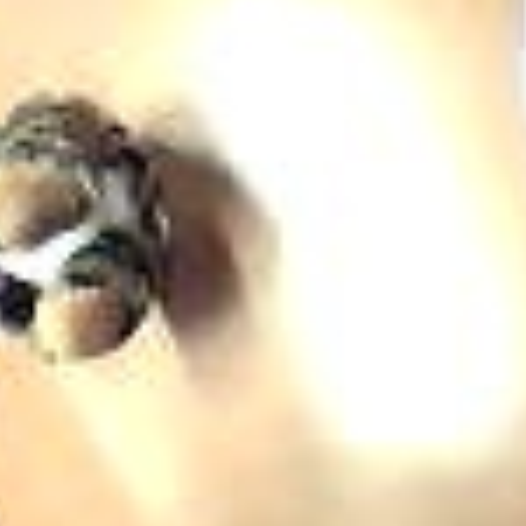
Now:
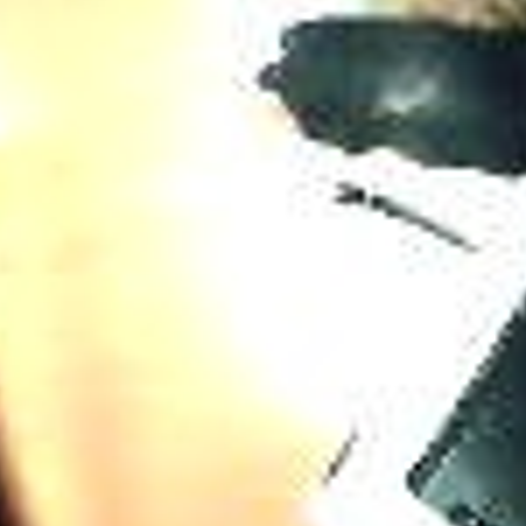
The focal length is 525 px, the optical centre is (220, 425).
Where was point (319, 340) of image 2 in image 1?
hidden
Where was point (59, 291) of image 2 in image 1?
out of view
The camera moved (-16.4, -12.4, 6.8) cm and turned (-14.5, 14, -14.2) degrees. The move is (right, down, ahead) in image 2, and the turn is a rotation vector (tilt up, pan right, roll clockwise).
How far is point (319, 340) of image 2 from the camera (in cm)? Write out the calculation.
In image 1: hidden, so can't triangulate
Depth by eye ≈ 15.3 cm
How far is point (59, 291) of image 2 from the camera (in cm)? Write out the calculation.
In image 1: out of view, so can't triangulate
Depth by eye ≈ 19.1 cm
